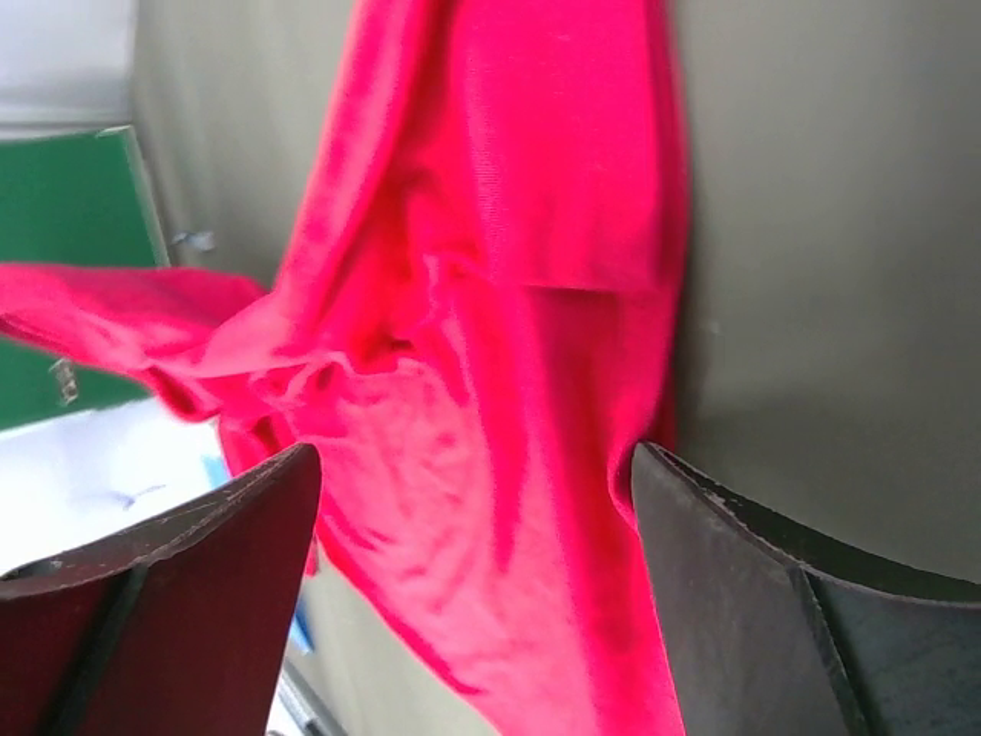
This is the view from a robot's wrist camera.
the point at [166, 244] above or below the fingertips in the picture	above
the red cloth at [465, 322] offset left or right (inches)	left by 0.2
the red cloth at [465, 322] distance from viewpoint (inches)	7.8
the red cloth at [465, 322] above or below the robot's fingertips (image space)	above
